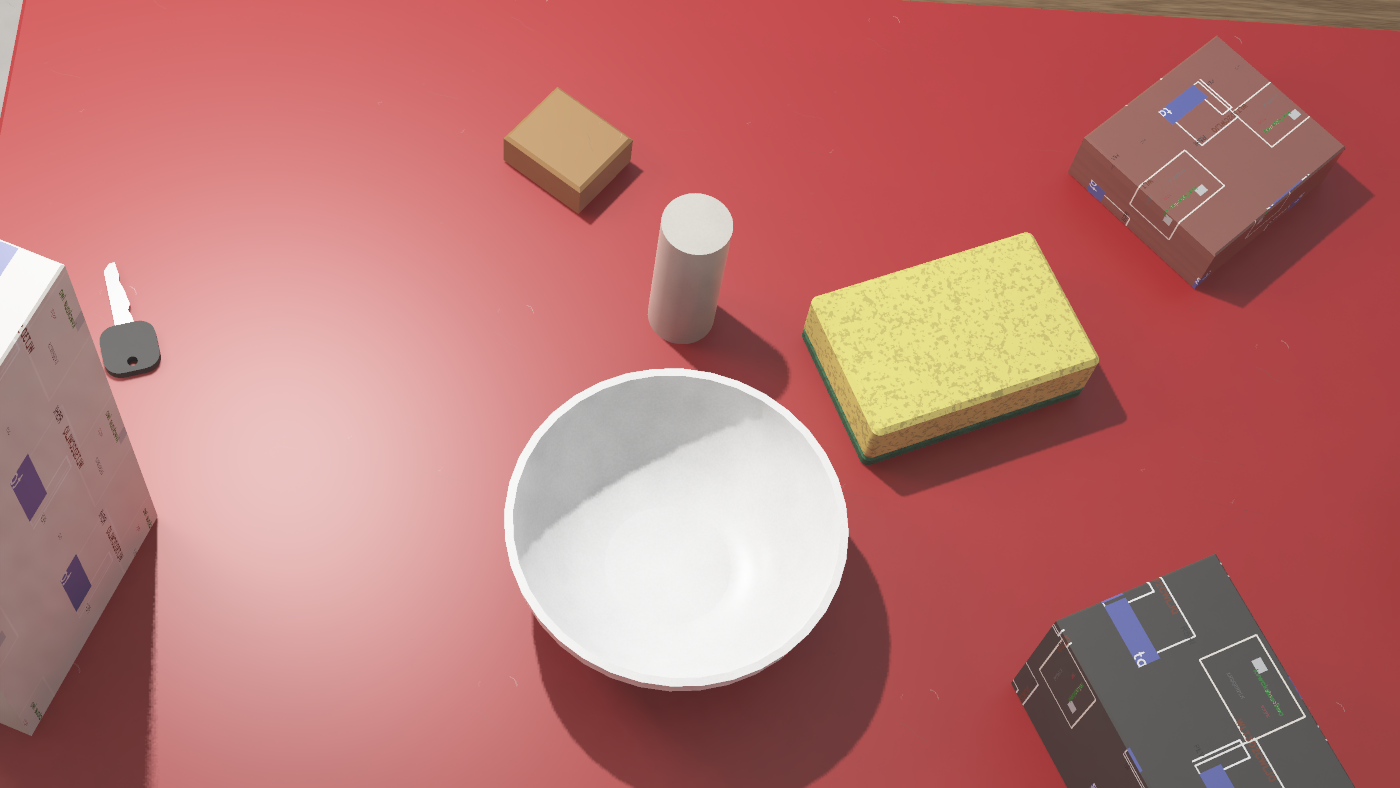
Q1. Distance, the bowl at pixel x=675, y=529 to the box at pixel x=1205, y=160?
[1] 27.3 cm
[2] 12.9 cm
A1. 1

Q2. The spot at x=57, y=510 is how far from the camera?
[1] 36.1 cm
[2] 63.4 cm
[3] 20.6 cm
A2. 2

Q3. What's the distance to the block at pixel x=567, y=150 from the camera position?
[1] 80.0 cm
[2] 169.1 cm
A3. 1

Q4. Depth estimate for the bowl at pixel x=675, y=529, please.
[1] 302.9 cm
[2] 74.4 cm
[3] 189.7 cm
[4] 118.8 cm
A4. 2

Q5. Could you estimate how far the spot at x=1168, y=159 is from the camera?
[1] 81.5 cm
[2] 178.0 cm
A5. 1

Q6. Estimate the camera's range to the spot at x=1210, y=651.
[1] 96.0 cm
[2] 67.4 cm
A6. 2

